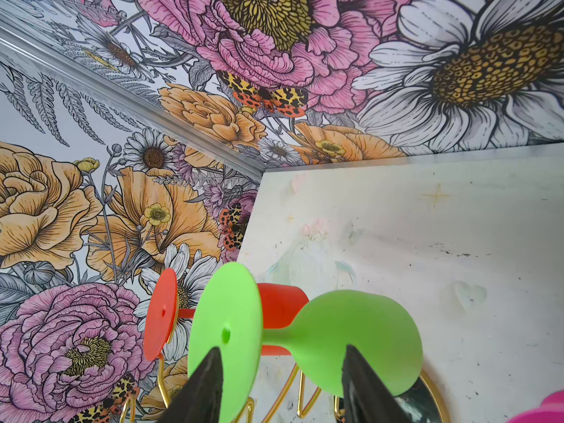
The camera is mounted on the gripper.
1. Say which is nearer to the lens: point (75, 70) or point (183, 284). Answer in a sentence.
Of point (75, 70) and point (183, 284), the camera is closer to point (75, 70).
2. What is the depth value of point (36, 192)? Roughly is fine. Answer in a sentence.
The camera sees point (36, 192) at a depth of 52cm.
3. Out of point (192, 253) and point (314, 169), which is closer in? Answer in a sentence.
Between point (192, 253) and point (314, 169), the lens is nearest to point (314, 169).
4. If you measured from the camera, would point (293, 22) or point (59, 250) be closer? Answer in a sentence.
Of point (293, 22) and point (59, 250), nearest the camera position is point (293, 22).
